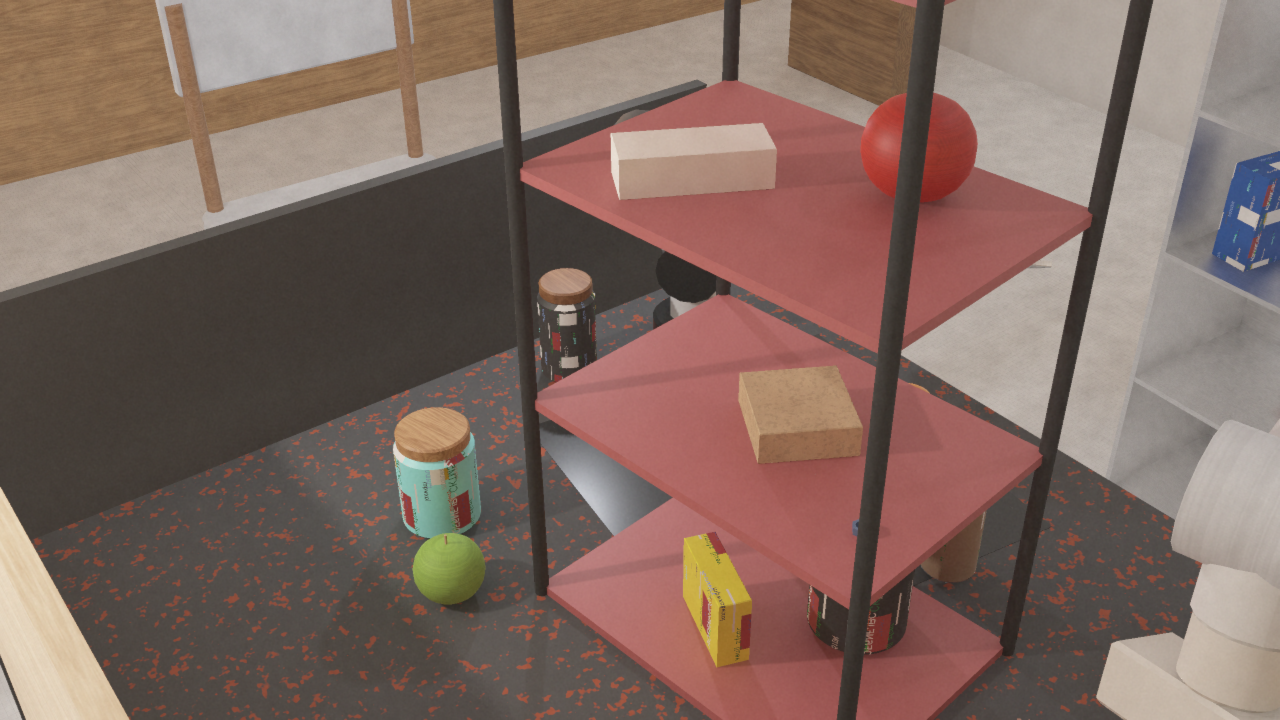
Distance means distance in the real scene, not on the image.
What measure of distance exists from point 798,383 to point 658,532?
0.286 metres

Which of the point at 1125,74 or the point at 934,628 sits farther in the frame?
the point at 934,628

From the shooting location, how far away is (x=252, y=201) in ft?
7.571

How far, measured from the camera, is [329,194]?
57.62 inches

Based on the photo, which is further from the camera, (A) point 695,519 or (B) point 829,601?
(A) point 695,519

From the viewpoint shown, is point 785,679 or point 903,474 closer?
point 903,474

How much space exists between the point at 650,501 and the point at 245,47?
124.6 cm

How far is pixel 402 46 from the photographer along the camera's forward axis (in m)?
2.327

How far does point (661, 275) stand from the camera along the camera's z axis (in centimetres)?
152.4

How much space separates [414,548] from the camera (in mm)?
1299

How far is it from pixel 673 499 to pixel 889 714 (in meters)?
0.330

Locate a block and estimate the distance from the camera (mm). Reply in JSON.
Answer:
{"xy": [693, 161], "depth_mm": 945}

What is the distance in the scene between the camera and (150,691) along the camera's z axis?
3.771 feet

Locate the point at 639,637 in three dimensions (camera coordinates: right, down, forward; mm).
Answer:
(0, 248, 1184)

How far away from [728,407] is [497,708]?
0.324 metres

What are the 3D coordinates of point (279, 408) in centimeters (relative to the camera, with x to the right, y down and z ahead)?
(-41.7, 5.6, 153.5)

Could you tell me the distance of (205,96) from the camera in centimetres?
358.6

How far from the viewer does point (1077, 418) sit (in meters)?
2.535

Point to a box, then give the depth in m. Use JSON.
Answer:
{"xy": [717, 599], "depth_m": 1.120}
